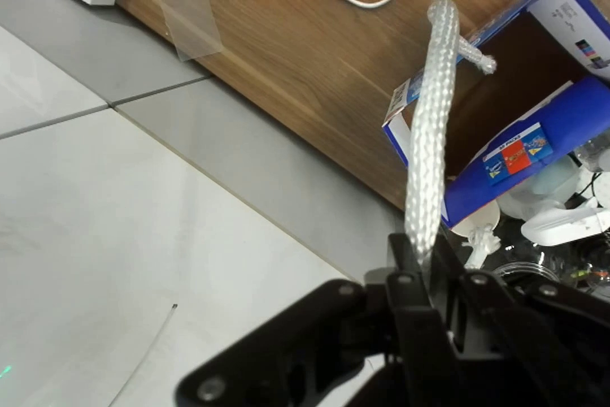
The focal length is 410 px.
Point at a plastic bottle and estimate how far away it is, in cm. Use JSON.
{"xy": [601, 154], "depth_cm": 49.9}
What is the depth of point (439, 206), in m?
0.162
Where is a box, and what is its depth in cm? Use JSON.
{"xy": [534, 109], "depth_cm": 52.0}
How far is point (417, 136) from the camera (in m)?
0.165
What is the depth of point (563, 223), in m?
0.483
